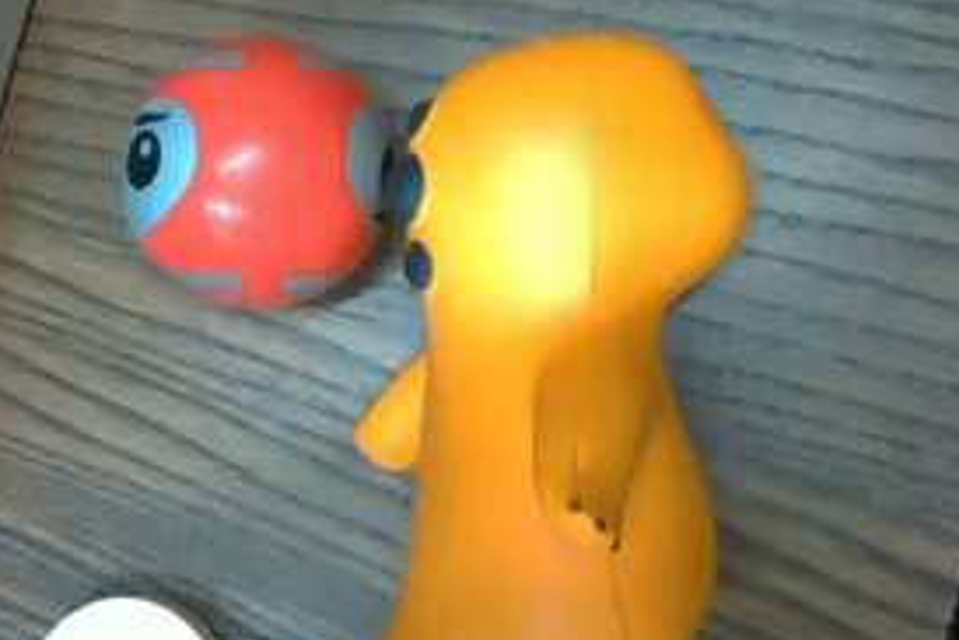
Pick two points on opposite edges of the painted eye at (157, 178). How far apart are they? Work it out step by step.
True span ≈ 2.5 cm
Opposite edges: (157, 99), (157, 222)
Span in the image = 222 - 99 = 123 px
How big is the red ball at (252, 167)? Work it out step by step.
True span ≈ 5.4 cm
Opposite edges: (238, 301), (267, 40)
Span in the image = √((267 - 238)² + (301 - 40)²) = 263 px
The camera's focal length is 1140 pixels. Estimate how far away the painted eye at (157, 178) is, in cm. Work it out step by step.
Distance from the camera = focal length × true span / span in the image = 1140 × 2.5 / 123 = 23.2 cm
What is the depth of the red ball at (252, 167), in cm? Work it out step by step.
Distance from the camera = focal length × true span / span in the image = 1140 × 5.4 / 263 = 23.4 cm
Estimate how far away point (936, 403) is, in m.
0.25
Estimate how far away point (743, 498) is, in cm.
25.3
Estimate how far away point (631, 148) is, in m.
0.21
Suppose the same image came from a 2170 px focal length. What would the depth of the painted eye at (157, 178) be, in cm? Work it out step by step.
Distance from the camera = focal length × true span / span in the image = 2170 × 2.5 / 123 = 44.1 cm
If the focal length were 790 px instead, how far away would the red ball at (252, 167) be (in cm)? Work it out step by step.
Distance from the camera = focal length × true span / span in the image = 790 × 5.4 / 263 = 16.2 cm
